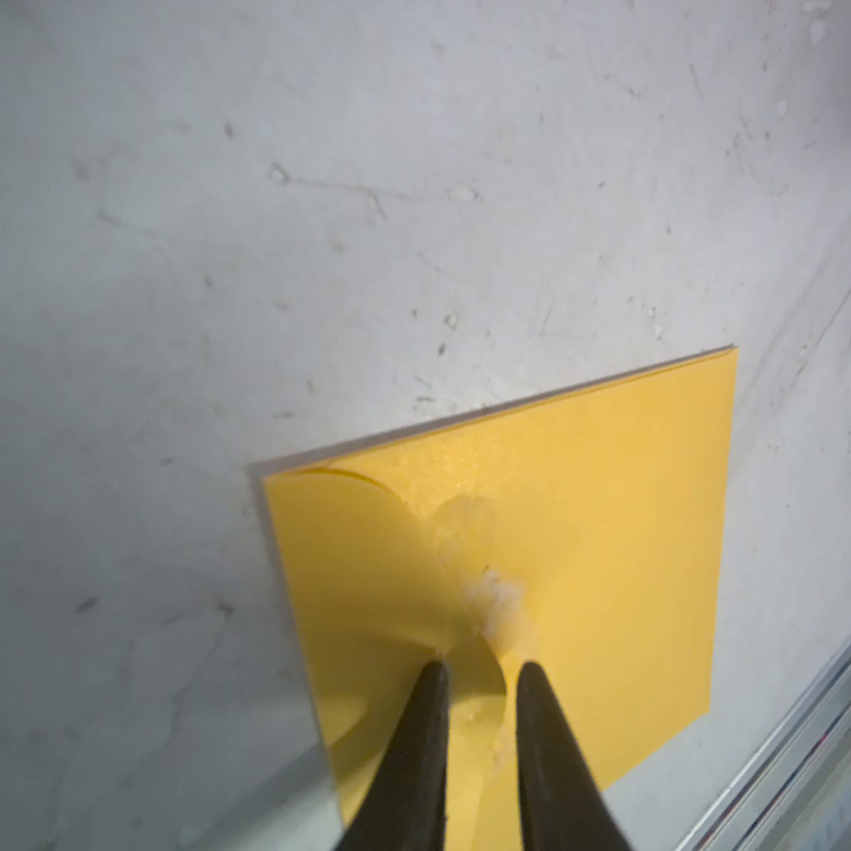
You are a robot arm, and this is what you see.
Prompt: Is my end effector aligned on the yellow envelope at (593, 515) inside 0.8 inches? True or false?
Response: False

Prompt: How far is the yellow envelope from where the picture was taken? Use a full sentence.
Response: Measured from the camera, the yellow envelope is 4.3 inches away.

